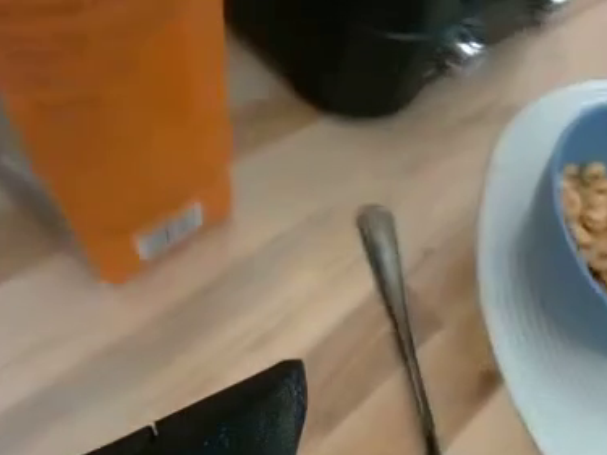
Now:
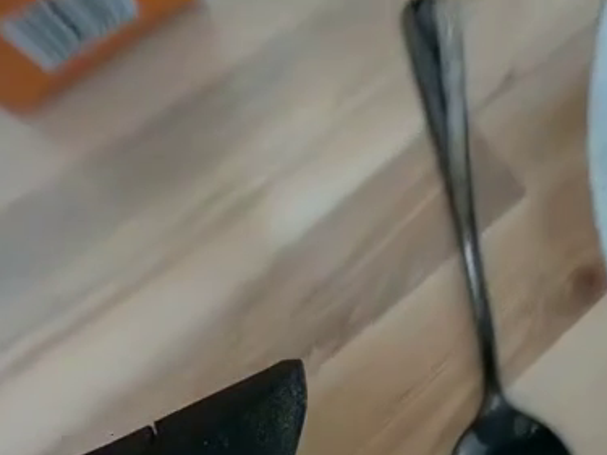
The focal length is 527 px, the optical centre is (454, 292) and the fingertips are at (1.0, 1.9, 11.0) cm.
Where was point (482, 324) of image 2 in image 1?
[423, 410]
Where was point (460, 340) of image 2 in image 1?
[409, 423]
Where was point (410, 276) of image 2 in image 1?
[373, 381]
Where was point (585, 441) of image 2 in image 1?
out of view
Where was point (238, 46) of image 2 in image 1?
[255, 242]
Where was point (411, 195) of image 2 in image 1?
[371, 329]
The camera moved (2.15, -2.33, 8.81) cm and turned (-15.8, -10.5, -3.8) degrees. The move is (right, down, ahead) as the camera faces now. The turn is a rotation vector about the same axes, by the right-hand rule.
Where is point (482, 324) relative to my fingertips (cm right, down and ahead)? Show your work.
Match in image 1: (423, 410)
Lens distortion: small
Without the rotation = (423, 410) rotated by (15.8, 10.5, 3.8) degrees = (517, 264)
Shift in y = 264 - 324 = -60 px
Pixels from centre = 264 - 292 = -28 px
Depth = (focal length × move down - pixels from centre × move ahead) / shift = (527 × (-2.33) - (-28) × 8.81) / (-60) = (-1227.91 - (-246.68)) / (-60) = -981.23 / (-60) = 16.4 cm
Right of the camera = (x - centre x) × depth / focal length = (482 - 454) × 16.4 / 527 = 0.9 cm
Down from the camera = (y - centre y) × depth / focal length = (324 - 292) × 16.4 / 527 = 1.0 cm
From the fingertips = (right, down, depth) - fingertips = (0.9, 1.0, 16.4) - (1.0, 1.9, 11.0) = (-0.1, -0.9, 5.4) cm
Would closing now pinch that exact spot? no
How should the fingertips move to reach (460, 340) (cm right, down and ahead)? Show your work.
Match in image 1: (409, 423)
Lens distortion: small
Without the rotation = (409, 423) rotated by (15.8, 10.5, 3.8) degrees = (503, 275)
Shift in y = 275 - 340 = -65 px
Pixels from centre = 275 - 292 = -17 px
Depth = (focal length × move down - pixels from centre × move ahead) / shift = (527 × (-2.33) - (-17) × 8.81) / (-65) = (-1227.91 - (-149.77)) / (-65) = -1078.14 / (-65) = 16.6 cm
Right of the camera = (x - centre x) × depth / focal length = (460 - 454) × 16.6 / 527 = 0.2 cm
Down from the camera = (y - centre y) × depth / focal length = (340 - 292) × 16.6 / 527 = 1.5 cm
From the fingertips = (right, down, depth) - fingertips = (0.2, 1.5, 16.6) - (1.0, 1.9, 11.0) = (-0.8, -0.4, 5.6) cm
Would closing now pinch that exact spot? no
